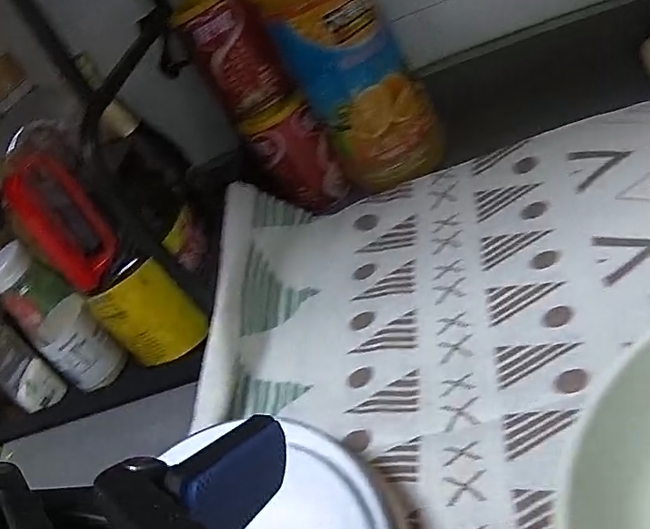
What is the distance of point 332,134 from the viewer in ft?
1.608

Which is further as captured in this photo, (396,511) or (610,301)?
(610,301)

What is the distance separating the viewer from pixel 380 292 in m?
0.434

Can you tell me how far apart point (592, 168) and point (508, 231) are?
0.229 feet

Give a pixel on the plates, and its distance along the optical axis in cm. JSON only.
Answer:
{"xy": [316, 526], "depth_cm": 30.4}

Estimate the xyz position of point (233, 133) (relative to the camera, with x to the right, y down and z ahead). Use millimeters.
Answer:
(-82, -111, 575)

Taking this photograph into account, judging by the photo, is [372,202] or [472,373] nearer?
[472,373]

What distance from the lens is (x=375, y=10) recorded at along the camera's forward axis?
438 millimetres

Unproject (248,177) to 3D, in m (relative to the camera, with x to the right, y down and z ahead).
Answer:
(-0.062, -0.069, 0.536)

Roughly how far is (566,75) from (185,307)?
0.330 m

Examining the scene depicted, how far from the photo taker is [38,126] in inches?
15.18

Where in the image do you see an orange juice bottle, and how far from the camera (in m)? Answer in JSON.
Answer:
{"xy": [324, 25], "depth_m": 0.421}

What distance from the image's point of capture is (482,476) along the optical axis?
30.3 centimetres

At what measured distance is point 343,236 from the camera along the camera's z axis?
49.4cm

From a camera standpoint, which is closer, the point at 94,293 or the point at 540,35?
the point at 94,293

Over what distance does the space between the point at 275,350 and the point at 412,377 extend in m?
0.113

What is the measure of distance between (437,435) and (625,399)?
153 millimetres

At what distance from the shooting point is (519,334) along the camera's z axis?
0.353 m

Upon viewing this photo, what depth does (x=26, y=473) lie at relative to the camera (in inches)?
20.39
